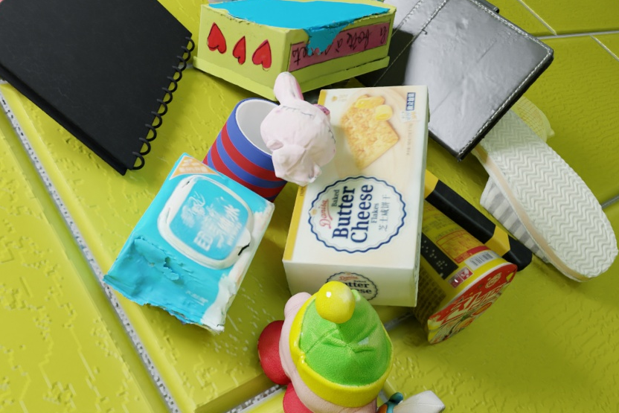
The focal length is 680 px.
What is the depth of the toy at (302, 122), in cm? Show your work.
Edge pixels: (290, 72), (290, 182)
Real size ≈ 9.0 cm
Size in pixels = 182 − 72 = 110 px
Depth = focal length × real size ÷ size in pixels = 680 × 9.0 ÷ 110 = 55.6 cm
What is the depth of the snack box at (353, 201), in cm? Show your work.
Edge pixels: (389, 87), (373, 304)
Real size ≈ 19.1 cm
Size in pixels = √((389 − 373)² + (304 − 87)²) = 218 px
Depth = focal length × real size ÷ size in pixels = 680 × 19.1 ÷ 218 = 59.6 cm
